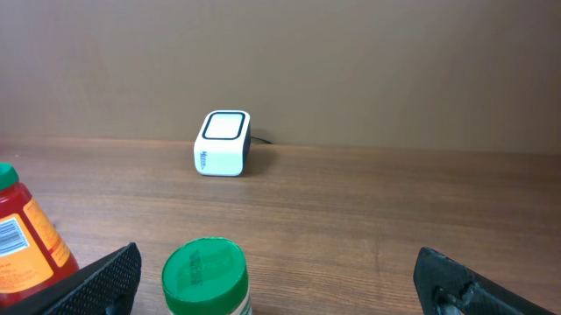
Input: How far do the fingertips need to slide left or right to match up with the barcode at x=12, y=237 (cm)?
Output: 22.1 cm left
Input: Tell me the distance from the viewpoint to the barcode at x=12, y=237. Measure in cm.
Output: 23.4 cm
